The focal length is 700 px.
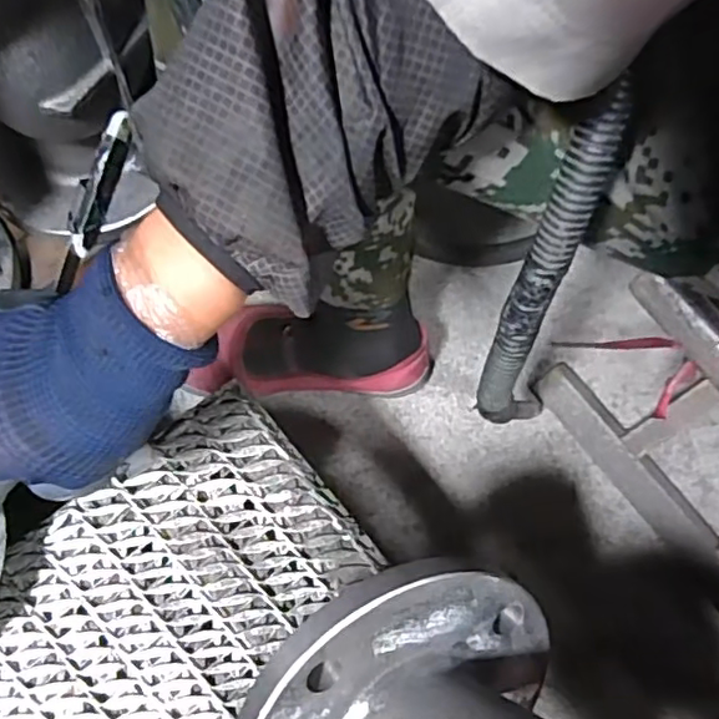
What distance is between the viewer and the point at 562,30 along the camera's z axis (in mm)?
221

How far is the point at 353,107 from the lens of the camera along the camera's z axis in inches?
10.08

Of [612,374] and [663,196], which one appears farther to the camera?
[612,374]

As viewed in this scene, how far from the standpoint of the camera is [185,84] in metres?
0.244

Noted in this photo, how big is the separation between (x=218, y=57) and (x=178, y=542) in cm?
28.1

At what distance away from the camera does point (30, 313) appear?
0.298 meters

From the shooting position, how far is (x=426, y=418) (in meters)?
0.668

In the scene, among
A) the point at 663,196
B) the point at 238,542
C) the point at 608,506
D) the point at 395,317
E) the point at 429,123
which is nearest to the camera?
the point at 429,123

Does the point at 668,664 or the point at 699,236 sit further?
the point at 668,664

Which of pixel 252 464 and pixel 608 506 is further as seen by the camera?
pixel 608 506

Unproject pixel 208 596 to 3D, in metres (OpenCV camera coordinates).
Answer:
(-0.093, 0.146, 0.405)

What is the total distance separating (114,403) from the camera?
0.283 metres

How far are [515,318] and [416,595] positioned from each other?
15.2 centimetres

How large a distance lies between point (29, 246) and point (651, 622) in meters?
0.616

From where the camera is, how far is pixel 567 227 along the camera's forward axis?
1.099 feet

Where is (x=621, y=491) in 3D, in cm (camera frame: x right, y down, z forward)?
(23.6, 12.4, 64.6)

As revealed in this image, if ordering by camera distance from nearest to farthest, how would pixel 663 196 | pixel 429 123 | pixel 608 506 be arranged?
1. pixel 429 123
2. pixel 663 196
3. pixel 608 506

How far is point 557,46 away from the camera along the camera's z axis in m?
0.228

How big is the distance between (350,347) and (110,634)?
0.287 metres

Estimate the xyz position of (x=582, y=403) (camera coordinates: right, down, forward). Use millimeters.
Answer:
(199, 44, 651)

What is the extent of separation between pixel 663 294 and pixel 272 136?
319 mm

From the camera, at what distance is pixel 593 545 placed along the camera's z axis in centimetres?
63.6

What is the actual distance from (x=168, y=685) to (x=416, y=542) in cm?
29.2
